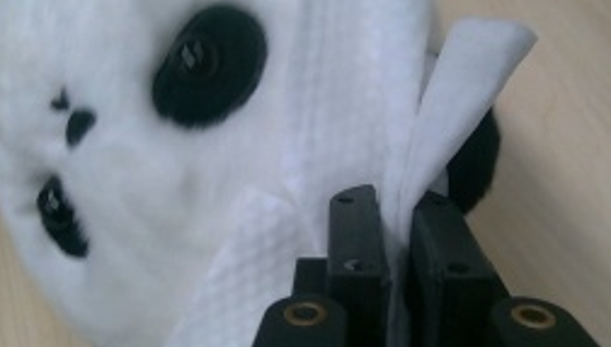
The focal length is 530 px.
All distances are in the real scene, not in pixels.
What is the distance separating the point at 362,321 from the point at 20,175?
101mm

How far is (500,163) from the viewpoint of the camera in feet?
0.609

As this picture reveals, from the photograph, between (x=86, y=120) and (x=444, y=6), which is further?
(x=444, y=6)

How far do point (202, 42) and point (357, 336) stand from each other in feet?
0.290

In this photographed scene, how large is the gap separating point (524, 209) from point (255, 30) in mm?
112

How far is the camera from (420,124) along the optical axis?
105mm

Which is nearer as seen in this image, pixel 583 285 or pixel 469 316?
pixel 469 316

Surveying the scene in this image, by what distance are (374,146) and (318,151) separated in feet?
0.039

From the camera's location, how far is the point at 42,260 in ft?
0.454

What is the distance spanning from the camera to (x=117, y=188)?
120 millimetres

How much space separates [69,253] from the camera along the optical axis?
5.21 inches

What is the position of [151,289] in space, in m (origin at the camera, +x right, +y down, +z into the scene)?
(-0.035, 0.027, 0.123)

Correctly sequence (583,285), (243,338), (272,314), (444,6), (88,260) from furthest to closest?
(444,6), (583,285), (88,260), (243,338), (272,314)

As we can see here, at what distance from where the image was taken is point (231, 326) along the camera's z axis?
0.105 meters

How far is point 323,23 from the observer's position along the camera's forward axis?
11.5 centimetres

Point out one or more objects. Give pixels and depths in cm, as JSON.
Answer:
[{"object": "white wipe", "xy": [355, 81], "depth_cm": 11.5}]

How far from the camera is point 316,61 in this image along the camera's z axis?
11.5 cm

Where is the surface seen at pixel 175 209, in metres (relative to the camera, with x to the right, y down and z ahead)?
(-0.028, 0.008, 0.114)
